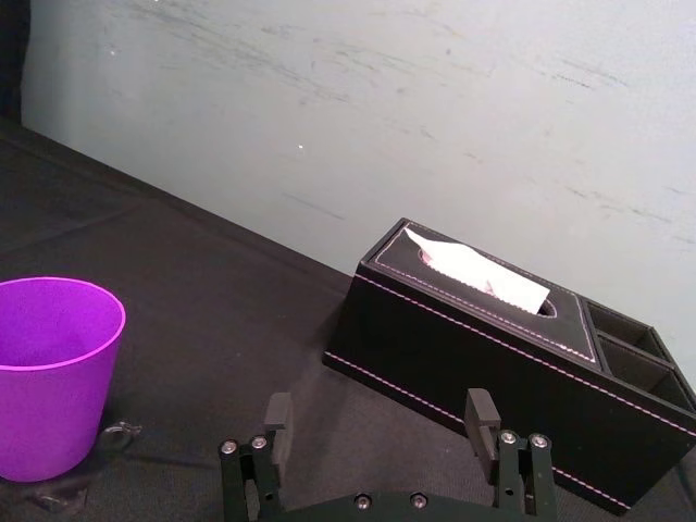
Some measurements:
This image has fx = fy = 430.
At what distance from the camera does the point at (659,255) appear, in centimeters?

59.8 centimeters

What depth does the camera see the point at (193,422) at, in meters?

0.258 meters

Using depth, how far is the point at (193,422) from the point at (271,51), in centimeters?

60.2 centimeters

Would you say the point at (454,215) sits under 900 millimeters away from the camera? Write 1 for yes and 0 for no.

1

